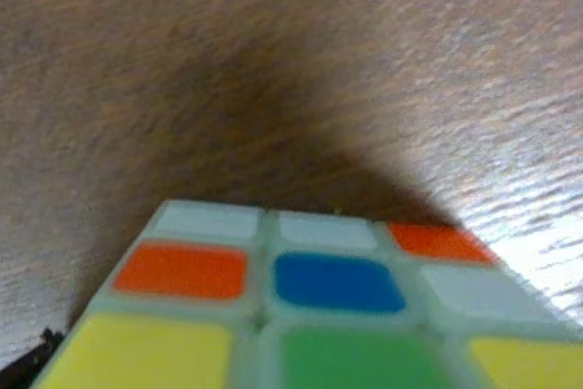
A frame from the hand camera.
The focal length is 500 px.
Question: What lateral offset do the fingertips have to make up to be aligned with the colour cube at (299, 352)? (in m)
Answer: 0.004 m right

Question: Would the jaws have to travel up or down in the wrist-cam image to be aimed directly at the colour cube at (299, 352)?
Answer: Up

